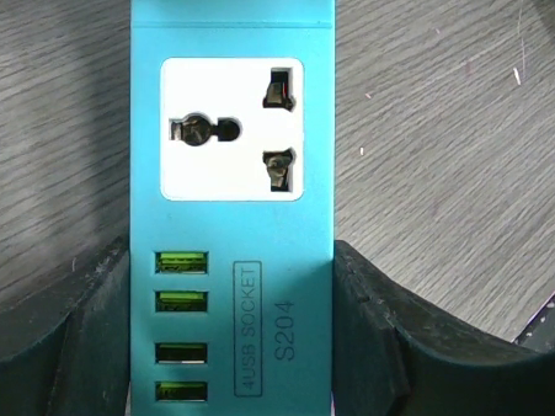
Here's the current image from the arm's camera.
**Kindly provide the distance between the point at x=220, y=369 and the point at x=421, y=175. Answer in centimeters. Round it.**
13 cm.

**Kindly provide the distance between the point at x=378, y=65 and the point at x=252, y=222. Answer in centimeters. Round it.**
12 cm.

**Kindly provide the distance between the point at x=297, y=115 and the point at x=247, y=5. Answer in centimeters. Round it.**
3 cm.

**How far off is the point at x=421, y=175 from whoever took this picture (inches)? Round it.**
9 in.

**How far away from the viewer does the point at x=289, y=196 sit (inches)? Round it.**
5 in.

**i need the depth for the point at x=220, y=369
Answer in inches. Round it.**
5 in.

